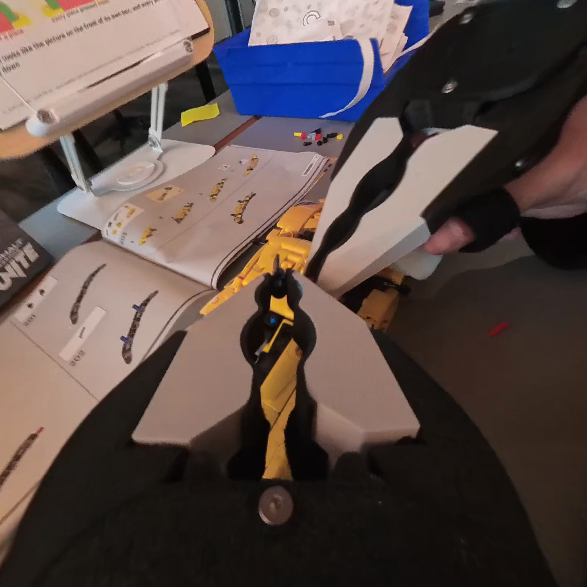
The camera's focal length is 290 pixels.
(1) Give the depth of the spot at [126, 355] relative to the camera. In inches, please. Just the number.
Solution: 9.5
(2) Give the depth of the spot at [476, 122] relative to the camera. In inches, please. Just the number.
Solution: 4.9
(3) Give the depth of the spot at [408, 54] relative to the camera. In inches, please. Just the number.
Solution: 18.5
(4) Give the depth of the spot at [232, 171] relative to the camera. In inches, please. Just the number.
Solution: 16.8
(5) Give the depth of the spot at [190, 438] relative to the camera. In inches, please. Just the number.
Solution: 2.4
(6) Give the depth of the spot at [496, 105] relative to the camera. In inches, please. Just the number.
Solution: 4.8
